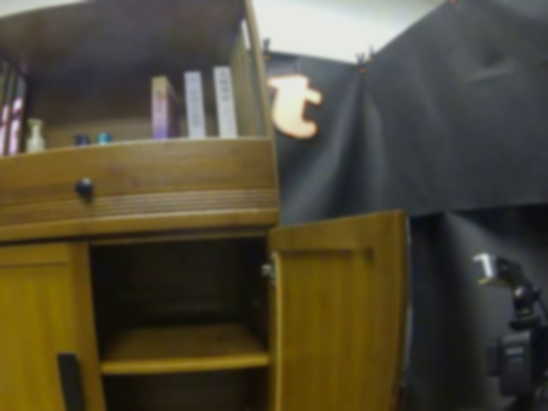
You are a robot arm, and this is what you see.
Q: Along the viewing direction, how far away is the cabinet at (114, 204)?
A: 49.8 centimetres.
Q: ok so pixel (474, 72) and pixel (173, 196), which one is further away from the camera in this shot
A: Pixel (474, 72).
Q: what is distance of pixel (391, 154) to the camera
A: 127.3 centimetres.
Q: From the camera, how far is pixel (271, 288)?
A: 53.0 centimetres.
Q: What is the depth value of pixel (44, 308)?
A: 44.7 centimetres.
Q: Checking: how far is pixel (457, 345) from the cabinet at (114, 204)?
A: 99.5 centimetres.
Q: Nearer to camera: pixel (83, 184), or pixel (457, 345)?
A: Pixel (83, 184).
